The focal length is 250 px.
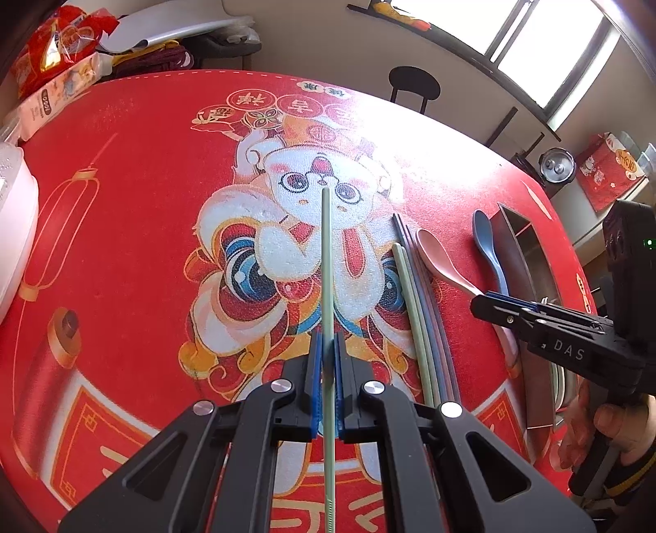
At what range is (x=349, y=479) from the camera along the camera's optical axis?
0.124 metres

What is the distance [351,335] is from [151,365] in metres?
0.139

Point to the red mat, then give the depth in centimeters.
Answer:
(123, 246), 15.2 centimeters

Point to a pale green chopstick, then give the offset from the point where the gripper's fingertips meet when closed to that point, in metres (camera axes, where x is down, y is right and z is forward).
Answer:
(326, 263), offset (-0.041, 0.001, 0.018)

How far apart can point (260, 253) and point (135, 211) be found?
0.123 meters

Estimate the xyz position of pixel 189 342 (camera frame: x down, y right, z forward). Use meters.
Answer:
(0.045, -0.087, 0.141)

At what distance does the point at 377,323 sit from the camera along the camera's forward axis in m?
0.184

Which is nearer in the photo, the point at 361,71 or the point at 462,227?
the point at 462,227

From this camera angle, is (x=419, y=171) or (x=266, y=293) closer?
(x=266, y=293)

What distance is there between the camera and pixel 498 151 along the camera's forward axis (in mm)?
1203

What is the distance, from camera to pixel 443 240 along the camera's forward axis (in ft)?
0.827

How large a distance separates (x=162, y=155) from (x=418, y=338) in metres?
0.298

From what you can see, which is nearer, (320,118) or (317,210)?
(317,210)

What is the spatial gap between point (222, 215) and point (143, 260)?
74 mm

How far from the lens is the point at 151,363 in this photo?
0.126 meters

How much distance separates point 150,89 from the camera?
10.33 inches

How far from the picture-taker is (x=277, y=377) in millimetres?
147

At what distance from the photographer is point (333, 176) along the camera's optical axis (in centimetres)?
24.9

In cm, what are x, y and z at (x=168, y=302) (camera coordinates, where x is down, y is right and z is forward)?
(2.0, -10.7, 14.8)
